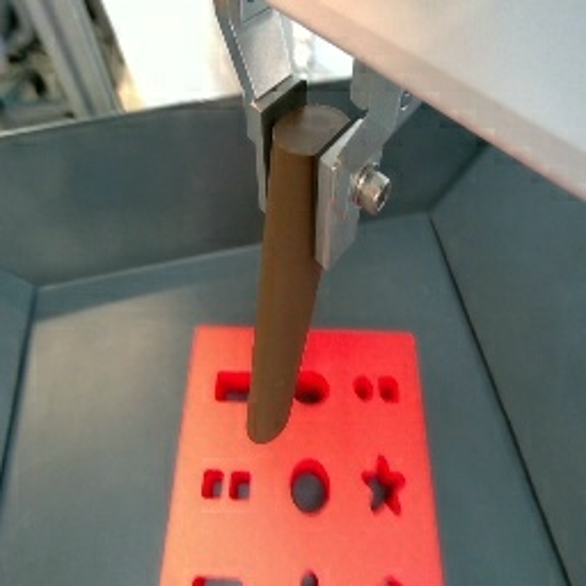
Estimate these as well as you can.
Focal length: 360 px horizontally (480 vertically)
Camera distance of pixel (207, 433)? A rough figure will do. 13 inches
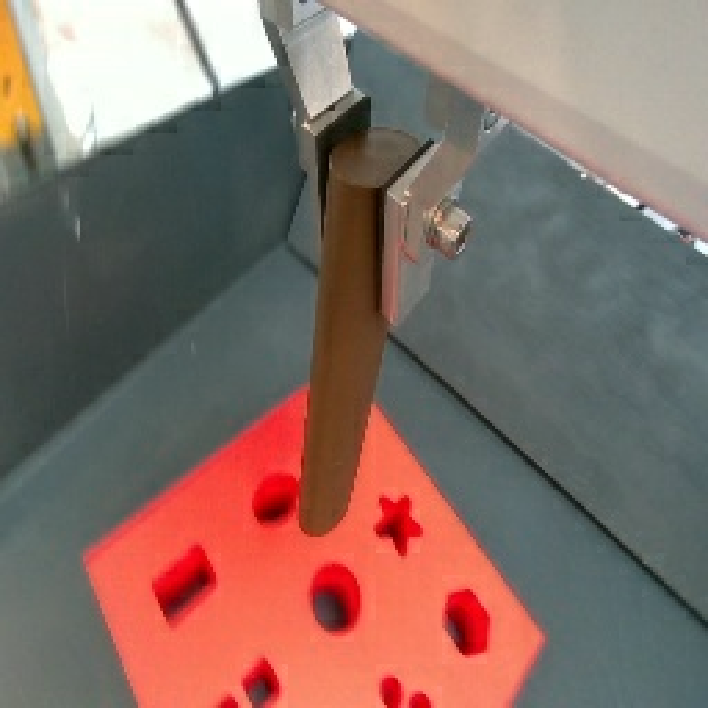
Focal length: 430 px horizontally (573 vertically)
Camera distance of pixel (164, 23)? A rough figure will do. 16 inches
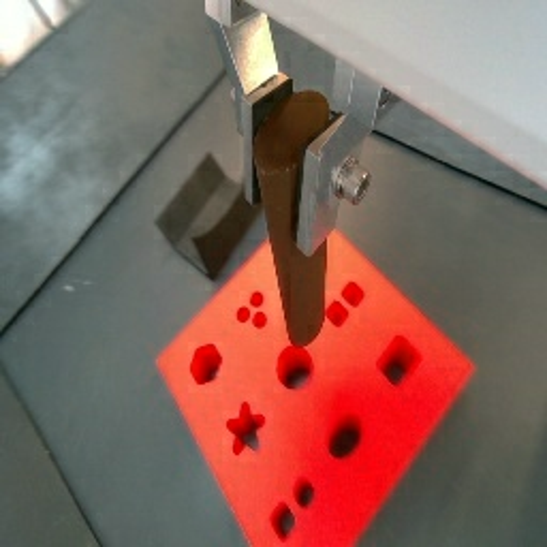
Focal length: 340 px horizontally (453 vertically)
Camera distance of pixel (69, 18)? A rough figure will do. 21 inches
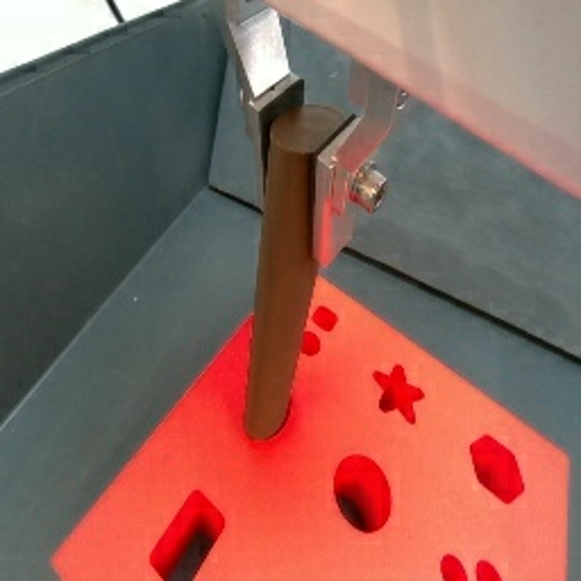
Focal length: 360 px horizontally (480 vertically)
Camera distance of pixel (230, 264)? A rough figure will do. 15 inches
